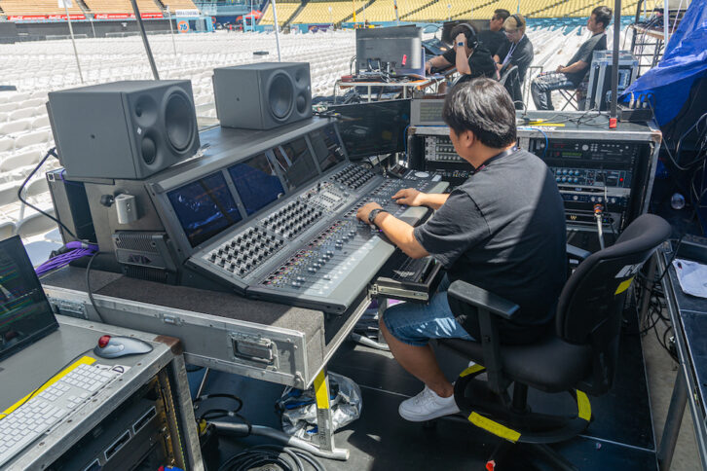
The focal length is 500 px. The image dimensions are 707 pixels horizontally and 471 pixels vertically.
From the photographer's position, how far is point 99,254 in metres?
1.71

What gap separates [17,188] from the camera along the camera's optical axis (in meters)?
3.25

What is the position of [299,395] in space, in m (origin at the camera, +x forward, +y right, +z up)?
(2.06, -0.22, -0.66)

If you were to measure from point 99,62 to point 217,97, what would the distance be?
12.4 meters

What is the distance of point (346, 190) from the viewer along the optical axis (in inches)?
87.1

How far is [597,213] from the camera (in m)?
2.50

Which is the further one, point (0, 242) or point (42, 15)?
point (42, 15)

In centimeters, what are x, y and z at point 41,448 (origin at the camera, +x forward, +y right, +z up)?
(104, -65, -44)

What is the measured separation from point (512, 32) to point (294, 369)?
5.31 metres

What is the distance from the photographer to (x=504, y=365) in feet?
5.06

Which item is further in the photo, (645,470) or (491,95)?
(645,470)

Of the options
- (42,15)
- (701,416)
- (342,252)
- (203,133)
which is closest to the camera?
(701,416)

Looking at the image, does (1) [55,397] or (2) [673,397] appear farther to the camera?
(2) [673,397]

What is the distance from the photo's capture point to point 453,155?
2.75m

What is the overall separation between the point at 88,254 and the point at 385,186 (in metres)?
1.26

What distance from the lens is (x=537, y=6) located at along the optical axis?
2817 centimetres

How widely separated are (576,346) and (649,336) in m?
1.32

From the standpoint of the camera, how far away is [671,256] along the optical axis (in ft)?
6.95

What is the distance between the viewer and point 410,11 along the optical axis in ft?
97.2

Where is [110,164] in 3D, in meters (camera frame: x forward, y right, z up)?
(1.51, -0.73, 0.21)

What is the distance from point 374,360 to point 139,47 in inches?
797

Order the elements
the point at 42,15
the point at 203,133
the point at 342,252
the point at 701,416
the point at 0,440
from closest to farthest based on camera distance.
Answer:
the point at 0,440, the point at 701,416, the point at 342,252, the point at 203,133, the point at 42,15

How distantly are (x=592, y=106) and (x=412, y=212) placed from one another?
423 cm
